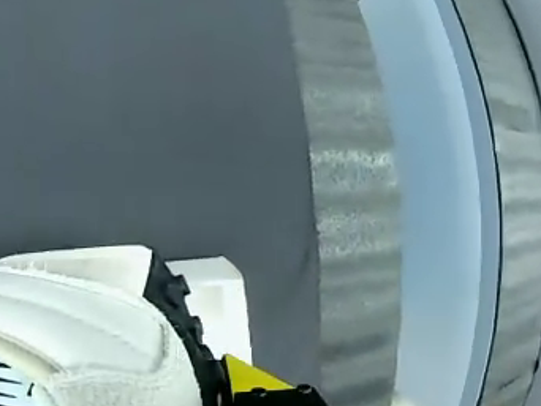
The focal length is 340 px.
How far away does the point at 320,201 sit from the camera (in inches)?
15.66

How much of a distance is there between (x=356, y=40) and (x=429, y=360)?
0.651m

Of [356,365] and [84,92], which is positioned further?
[356,365]

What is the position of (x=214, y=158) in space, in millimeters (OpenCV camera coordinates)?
(-62, -50, 370)

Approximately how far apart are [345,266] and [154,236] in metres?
0.231

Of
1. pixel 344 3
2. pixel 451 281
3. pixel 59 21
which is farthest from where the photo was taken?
pixel 451 281

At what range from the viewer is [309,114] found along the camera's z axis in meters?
0.402

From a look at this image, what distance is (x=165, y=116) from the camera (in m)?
0.360

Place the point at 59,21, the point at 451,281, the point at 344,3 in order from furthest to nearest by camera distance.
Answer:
the point at 451,281
the point at 344,3
the point at 59,21

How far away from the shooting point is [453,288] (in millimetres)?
599

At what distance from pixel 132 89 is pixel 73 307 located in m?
0.344

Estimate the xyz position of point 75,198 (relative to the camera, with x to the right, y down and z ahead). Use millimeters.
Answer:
(-217, -8, 329)

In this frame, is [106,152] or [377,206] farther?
[377,206]

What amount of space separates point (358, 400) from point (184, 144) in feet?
1.352

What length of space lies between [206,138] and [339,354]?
1.035ft

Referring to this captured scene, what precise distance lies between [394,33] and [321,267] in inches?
25.11

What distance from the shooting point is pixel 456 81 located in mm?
562

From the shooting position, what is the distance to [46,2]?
1.076 ft

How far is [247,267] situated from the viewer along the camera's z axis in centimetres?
37.2

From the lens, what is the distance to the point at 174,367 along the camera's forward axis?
2.84 inches

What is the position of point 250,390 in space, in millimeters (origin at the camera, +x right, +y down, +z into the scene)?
(-4, 57, 90)

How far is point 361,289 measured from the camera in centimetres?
40.7
